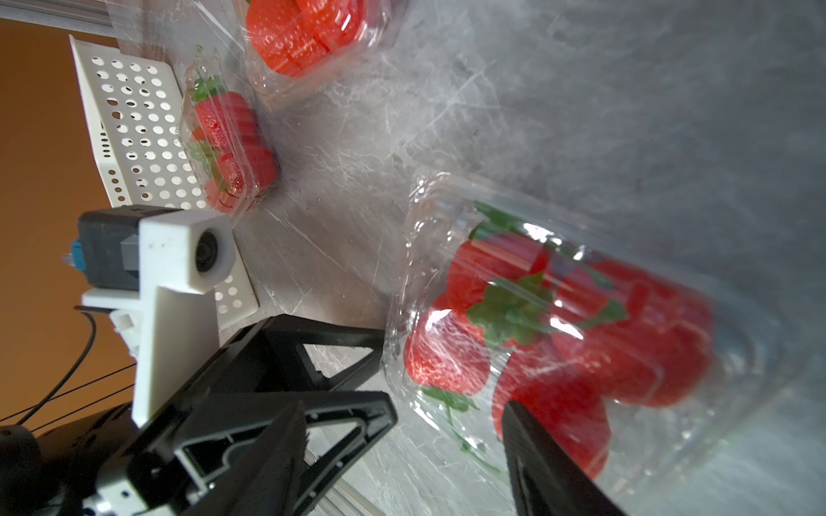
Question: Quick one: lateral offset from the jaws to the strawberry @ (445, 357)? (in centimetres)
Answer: About 1.6 centimetres right, I think.

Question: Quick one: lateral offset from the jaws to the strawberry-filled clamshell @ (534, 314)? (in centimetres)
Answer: About 4.2 centimetres right, I think.

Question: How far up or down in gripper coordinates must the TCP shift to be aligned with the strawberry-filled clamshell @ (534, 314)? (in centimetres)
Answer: The gripper should go 2.8 centimetres up.

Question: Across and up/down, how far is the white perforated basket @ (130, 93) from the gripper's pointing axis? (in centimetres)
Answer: You'd move 30.5 centimetres left and 9.1 centimetres up.

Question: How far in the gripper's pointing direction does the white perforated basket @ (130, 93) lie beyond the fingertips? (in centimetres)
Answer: About 29.1 centimetres, forward only.

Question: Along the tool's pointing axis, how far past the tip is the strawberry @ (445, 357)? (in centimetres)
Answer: Approx. 2.8 centimetres.

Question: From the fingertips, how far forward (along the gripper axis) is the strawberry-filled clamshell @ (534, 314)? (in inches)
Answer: Approx. 0.6 inches.

